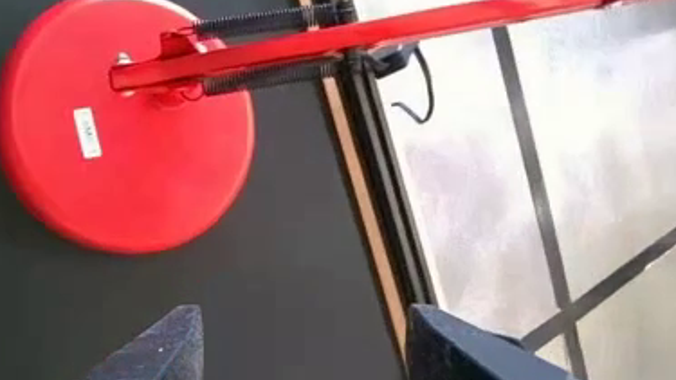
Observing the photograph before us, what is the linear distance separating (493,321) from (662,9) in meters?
1.50

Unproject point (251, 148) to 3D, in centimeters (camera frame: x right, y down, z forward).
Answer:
(-5.4, -2.5, 35.8)

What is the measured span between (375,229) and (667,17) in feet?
8.31

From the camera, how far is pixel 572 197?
2.12 m

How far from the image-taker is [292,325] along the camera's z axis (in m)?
0.40

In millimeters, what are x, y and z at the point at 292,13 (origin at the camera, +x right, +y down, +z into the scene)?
(-21, -78, 266)

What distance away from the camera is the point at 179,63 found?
0.27 meters

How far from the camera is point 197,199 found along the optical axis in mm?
332

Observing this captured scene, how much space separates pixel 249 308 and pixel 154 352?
0.31 m

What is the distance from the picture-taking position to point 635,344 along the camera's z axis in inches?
92.24

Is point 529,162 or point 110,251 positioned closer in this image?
point 110,251

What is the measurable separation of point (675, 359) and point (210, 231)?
2.67 metres

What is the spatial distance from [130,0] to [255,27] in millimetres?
97

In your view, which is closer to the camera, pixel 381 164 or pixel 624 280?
pixel 381 164

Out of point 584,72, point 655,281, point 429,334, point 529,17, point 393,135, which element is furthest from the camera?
point 655,281

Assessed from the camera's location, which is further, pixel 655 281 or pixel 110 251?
pixel 655 281

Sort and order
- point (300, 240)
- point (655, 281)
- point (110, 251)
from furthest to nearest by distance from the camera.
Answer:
1. point (655, 281)
2. point (300, 240)
3. point (110, 251)

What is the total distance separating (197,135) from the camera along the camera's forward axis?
33.4 cm

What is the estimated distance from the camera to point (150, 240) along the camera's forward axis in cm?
31.4

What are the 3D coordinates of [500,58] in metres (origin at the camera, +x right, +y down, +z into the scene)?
(0.489, -0.402, 1.909)

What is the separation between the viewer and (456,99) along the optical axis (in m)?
1.78

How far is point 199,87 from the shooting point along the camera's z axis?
26.6 centimetres

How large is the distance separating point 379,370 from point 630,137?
7.201 feet
